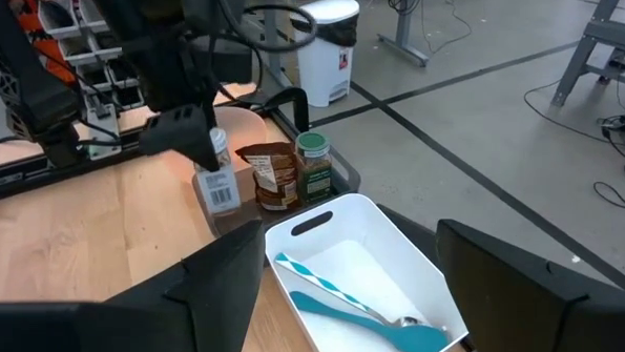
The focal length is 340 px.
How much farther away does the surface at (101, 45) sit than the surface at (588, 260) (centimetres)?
51 cm

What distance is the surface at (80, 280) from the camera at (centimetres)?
43 cm

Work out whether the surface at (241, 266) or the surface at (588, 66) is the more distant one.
the surface at (588, 66)

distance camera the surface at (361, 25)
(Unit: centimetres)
364 cm

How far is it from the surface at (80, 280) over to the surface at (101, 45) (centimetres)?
191 cm

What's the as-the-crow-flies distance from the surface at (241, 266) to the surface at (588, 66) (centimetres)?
288 cm

